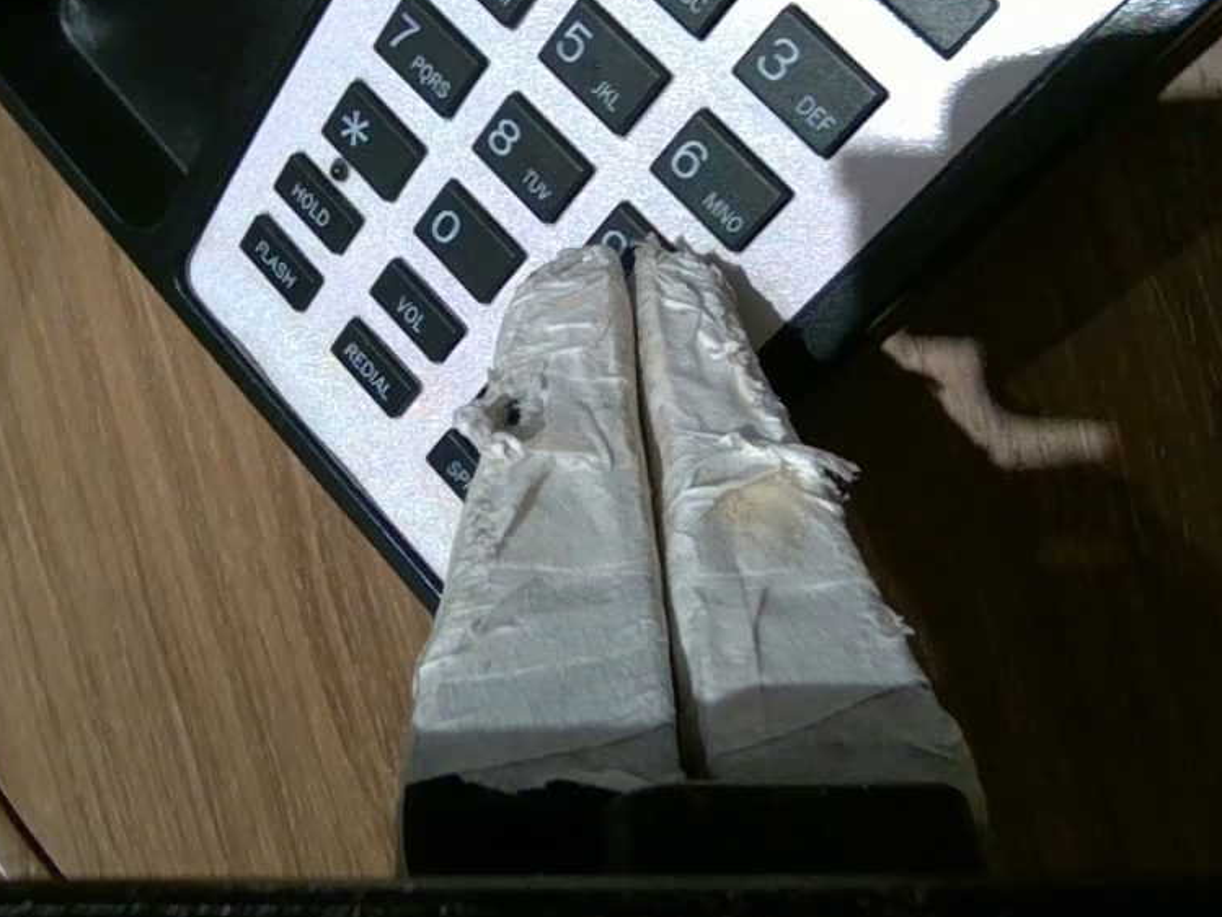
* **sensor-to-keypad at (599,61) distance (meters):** 0.12
